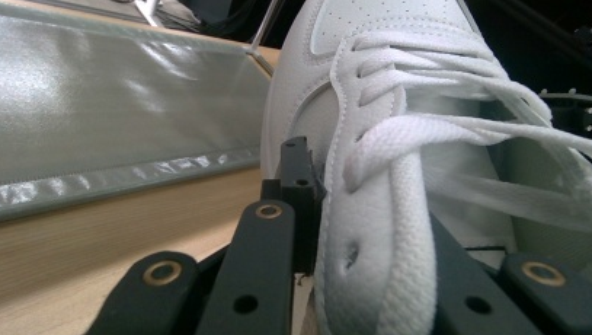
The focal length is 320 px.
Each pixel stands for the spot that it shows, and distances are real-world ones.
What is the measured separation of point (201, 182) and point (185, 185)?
0.017 meters

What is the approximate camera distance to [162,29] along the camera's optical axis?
1.564 feet

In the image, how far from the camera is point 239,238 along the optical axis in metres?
0.068

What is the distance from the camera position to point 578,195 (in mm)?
96

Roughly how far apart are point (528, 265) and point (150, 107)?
14.24 inches

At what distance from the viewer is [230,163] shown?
34.8cm

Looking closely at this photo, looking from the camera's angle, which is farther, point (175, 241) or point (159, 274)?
point (175, 241)

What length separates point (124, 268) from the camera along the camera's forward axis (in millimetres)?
219

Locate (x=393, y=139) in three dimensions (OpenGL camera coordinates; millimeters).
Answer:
(24, 7, -77)

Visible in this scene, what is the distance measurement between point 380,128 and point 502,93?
57 mm

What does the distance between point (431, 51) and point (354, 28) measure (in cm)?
3.2

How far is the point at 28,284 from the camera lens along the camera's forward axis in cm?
18.5

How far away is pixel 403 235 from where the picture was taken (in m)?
0.063

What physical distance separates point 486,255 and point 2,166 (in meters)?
0.303

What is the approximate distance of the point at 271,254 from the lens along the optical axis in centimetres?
6.3

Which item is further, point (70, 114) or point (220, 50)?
point (220, 50)

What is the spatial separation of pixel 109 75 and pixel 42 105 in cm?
8.9

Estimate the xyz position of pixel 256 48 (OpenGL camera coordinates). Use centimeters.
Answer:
(-7.7, 23.4, -62.3)

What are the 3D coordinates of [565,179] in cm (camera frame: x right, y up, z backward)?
(8.7, -0.4, -10.0)

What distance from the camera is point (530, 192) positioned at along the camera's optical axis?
0.364ft

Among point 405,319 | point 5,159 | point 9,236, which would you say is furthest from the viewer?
point 5,159

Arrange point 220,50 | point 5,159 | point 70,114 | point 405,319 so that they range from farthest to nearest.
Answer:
1. point 220,50
2. point 70,114
3. point 5,159
4. point 405,319

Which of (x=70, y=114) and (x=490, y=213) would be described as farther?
(x=70, y=114)
